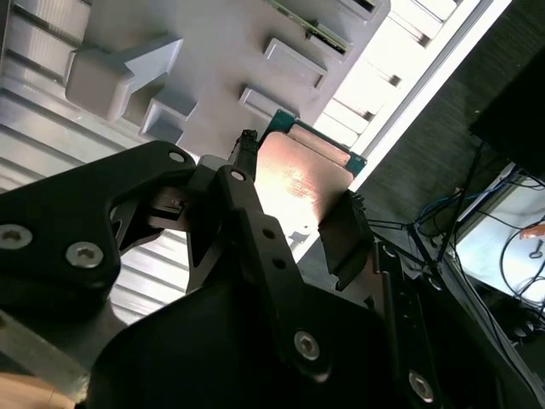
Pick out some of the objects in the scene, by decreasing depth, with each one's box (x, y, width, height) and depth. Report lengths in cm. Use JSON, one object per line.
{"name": "green circuit board", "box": [264, 0, 83, 55], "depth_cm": 27.2}
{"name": "green circuit board", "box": [260, 110, 106, 67], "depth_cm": 13.5}

